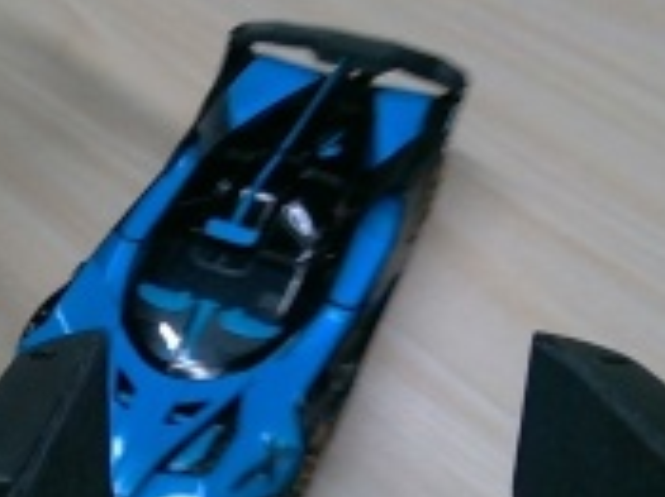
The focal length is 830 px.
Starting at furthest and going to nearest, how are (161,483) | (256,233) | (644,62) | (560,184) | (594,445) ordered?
(644,62) > (560,184) > (256,233) > (161,483) > (594,445)

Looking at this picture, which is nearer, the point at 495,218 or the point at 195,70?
the point at 495,218

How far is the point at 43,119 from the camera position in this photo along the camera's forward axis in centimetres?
25.6

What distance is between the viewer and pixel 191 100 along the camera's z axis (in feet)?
0.88

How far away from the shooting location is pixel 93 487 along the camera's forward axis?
3.37 inches

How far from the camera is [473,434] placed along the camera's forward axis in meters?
0.19

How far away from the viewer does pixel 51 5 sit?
303 mm

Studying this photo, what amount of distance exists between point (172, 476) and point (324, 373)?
0.120ft

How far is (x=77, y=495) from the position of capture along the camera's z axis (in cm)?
7.8

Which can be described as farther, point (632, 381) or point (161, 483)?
point (161, 483)

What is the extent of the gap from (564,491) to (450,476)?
3.50 inches

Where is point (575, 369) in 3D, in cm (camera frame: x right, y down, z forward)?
(2.6, 1.4, 9.3)

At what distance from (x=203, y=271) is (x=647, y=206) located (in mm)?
135

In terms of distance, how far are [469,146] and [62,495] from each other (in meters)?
0.21

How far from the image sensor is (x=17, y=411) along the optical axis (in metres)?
0.07

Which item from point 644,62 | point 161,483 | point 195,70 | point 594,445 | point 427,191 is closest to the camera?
point 594,445

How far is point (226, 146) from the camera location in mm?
209

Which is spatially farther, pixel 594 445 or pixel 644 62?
pixel 644 62

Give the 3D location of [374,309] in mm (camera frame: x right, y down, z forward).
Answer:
(9, 14, 194)

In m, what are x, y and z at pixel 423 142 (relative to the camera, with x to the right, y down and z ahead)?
(0.022, -0.026, 0.215)

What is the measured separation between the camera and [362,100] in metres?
0.22

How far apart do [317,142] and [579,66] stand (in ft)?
0.41

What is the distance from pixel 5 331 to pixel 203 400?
0.07 metres
